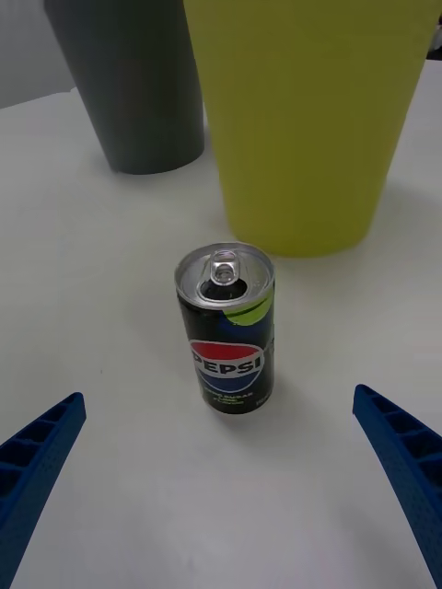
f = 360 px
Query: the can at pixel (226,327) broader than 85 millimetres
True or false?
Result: false
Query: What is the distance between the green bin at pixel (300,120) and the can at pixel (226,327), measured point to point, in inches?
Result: 6.6
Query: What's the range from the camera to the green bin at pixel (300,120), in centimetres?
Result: 25.4
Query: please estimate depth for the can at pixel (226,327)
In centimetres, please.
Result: 17.8
